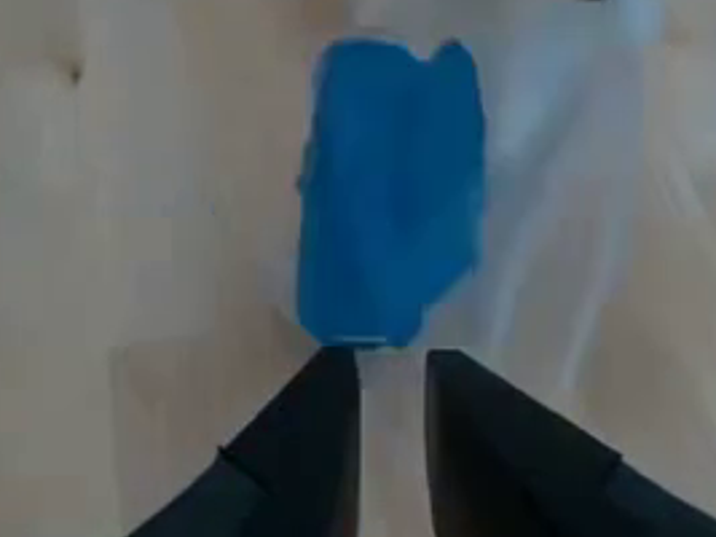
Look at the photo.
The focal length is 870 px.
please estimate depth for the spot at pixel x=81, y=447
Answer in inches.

About 11.7in

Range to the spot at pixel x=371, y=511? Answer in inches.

About 11.9in

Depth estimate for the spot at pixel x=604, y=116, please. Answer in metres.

About 0.410m

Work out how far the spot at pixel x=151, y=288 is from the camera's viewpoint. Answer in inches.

About 13.0in

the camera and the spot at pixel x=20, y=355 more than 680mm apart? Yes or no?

No

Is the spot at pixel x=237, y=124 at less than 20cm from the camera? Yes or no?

No

